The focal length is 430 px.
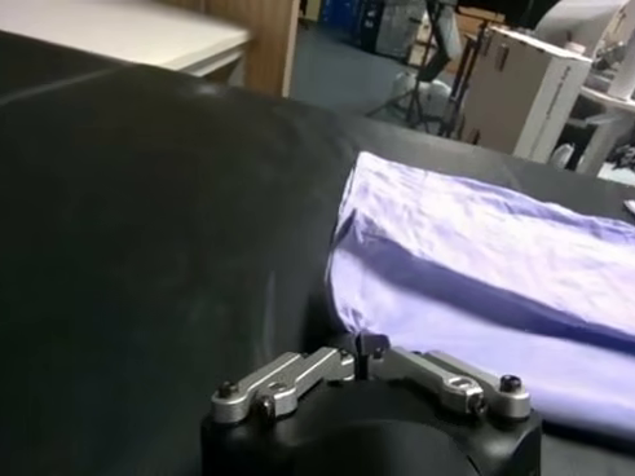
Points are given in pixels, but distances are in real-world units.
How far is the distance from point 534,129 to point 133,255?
1.240m

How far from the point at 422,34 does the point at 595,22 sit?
12.400 feet

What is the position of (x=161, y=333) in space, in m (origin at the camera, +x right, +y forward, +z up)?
(-0.079, 0.219, -0.048)

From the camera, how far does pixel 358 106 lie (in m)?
3.567

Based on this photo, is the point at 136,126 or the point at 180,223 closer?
the point at 180,223

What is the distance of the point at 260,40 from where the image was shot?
1.083 metres

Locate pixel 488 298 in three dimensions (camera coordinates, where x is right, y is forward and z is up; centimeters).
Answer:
(11.5, 27.9, -4.0)

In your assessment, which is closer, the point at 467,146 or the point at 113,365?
the point at 113,365

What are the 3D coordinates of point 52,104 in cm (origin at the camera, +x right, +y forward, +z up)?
(-26.2, 43.1, 13.2)

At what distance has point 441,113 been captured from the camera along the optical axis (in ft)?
11.758

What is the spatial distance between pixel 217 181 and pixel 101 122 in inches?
5.86

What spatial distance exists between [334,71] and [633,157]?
3187 millimetres

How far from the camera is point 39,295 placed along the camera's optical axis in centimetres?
22.5

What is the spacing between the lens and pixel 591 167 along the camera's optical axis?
4.638 ft

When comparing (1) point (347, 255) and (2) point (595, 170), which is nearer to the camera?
(1) point (347, 255)

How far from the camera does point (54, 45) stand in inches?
23.21

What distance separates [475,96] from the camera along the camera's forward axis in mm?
1704

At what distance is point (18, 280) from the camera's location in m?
0.231

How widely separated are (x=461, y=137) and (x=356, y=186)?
62.98 inches

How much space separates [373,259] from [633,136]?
2338 millimetres

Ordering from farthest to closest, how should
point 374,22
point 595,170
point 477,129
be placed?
1. point 374,22
2. point 477,129
3. point 595,170

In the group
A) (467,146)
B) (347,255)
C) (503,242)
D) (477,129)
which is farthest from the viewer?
(477,129)

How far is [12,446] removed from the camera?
0.162 meters
